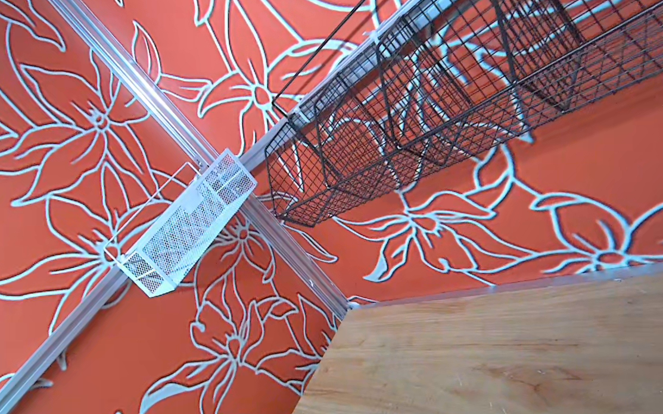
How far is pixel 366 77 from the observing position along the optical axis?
22.28 inches

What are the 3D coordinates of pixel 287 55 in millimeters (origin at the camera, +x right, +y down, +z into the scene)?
(-71, -208, 613)

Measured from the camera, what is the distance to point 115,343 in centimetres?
62.7

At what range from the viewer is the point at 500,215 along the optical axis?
25.22 inches

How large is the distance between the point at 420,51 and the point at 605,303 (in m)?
0.356

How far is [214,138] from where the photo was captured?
80.0cm

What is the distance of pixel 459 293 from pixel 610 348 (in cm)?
25.9

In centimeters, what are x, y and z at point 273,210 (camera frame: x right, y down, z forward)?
(-12.6, 0.8, 83.6)

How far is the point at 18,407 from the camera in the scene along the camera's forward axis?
1.665 ft

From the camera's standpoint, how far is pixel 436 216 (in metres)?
0.690

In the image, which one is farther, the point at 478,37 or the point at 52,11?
the point at 52,11

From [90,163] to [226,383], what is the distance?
480mm

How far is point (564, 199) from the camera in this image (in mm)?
585

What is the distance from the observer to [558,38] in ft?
1.519

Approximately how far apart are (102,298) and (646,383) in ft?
2.340

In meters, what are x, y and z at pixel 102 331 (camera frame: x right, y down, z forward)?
(-0.400, 0.204, 0.619)

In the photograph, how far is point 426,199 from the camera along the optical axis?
2.230 ft

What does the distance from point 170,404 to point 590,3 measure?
0.755 m

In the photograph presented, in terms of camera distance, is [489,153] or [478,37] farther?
[489,153]

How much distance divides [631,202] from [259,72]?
50.4 centimetres

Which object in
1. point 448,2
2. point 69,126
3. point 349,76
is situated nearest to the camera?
point 448,2

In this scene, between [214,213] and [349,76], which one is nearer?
[349,76]

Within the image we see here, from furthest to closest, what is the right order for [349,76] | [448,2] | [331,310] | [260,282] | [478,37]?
[331,310] > [260,282] > [349,76] > [478,37] > [448,2]
